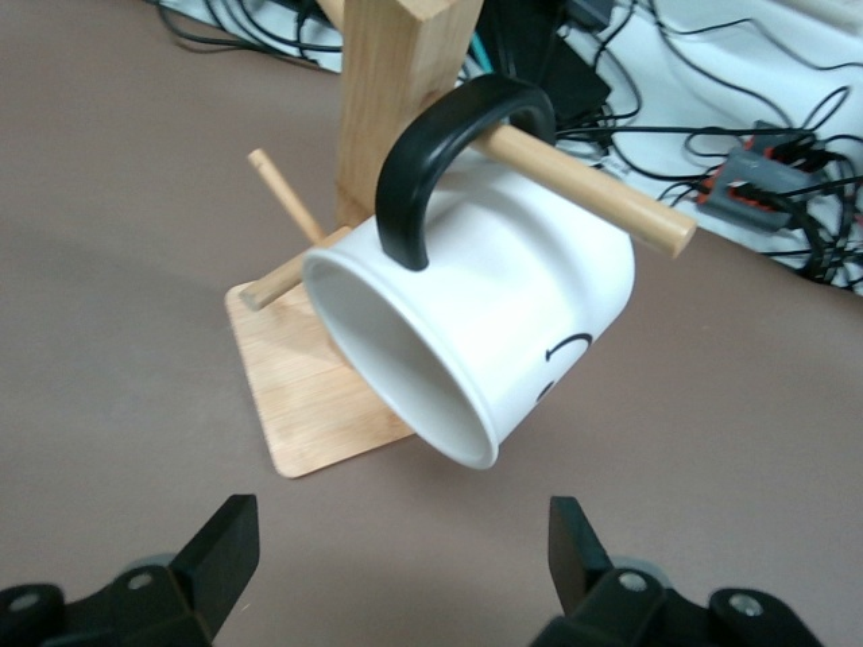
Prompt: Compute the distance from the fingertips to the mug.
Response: approximately 7.5 cm

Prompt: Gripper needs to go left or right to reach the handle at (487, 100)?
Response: right

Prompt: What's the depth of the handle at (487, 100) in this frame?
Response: approximately 13.1 cm

